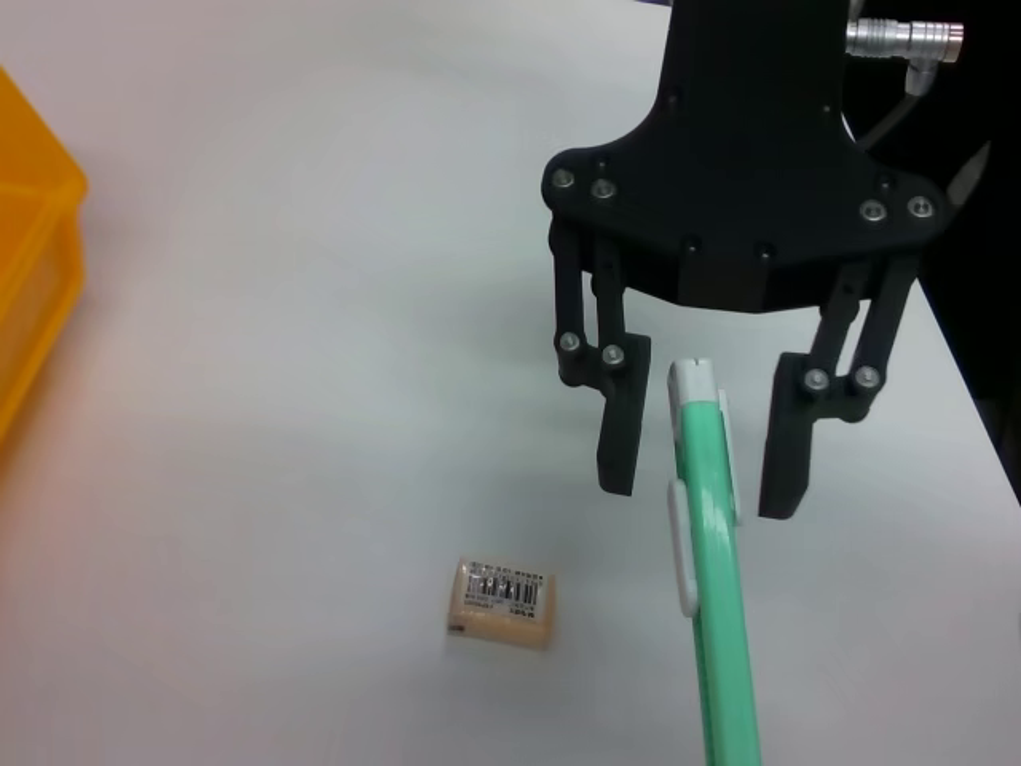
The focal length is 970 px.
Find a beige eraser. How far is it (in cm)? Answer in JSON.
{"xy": [501, 602], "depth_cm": 31.0}
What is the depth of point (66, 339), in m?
0.366
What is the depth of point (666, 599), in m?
0.336
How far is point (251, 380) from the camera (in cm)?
36.9
